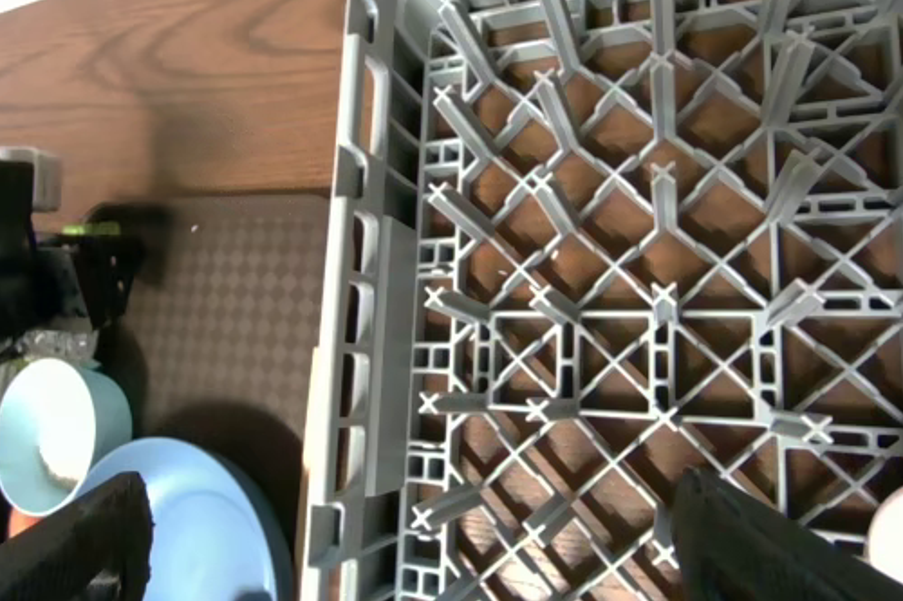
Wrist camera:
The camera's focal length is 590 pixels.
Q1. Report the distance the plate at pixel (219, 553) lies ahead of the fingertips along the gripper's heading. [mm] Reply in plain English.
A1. In the pointing direction, the distance still to close between the jaws and the plate at pixel (219, 553) is 235 millimetres.

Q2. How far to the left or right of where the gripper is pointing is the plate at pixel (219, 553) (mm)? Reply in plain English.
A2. The off-center distance of the plate at pixel (219, 553) from the gripper centerline is 143 millimetres to the left.

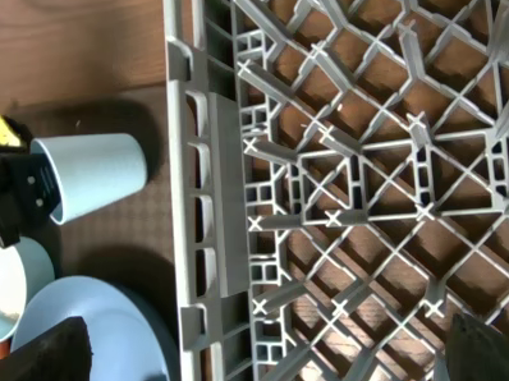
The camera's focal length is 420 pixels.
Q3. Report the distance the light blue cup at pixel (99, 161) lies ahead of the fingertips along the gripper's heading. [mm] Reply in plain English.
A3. In the pointing direction, the distance still to close between the jaws and the light blue cup at pixel (99, 161) is 270 millimetres.

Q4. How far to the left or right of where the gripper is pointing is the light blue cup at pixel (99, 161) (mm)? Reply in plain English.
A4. The off-center distance of the light blue cup at pixel (99, 161) from the gripper centerline is 153 millimetres to the left.

